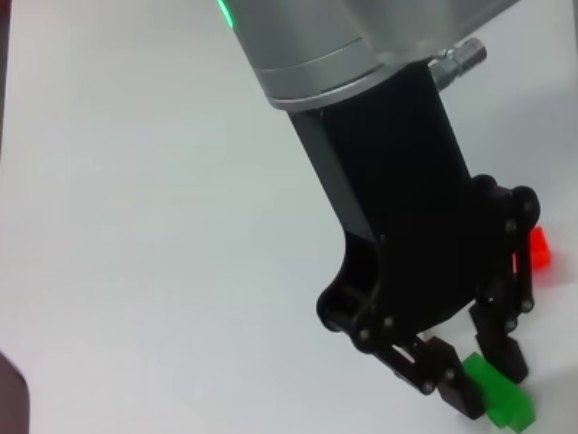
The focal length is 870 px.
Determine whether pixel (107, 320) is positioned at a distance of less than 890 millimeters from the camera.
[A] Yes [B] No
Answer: [A]
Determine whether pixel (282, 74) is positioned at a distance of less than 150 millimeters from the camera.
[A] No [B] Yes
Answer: [A]
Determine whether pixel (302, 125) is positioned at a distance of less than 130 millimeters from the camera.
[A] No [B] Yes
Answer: [A]
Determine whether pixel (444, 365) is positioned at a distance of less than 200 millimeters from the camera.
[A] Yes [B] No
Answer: [B]
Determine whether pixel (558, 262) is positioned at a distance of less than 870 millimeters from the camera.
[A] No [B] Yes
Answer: [B]
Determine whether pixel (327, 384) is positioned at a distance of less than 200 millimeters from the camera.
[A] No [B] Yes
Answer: [A]
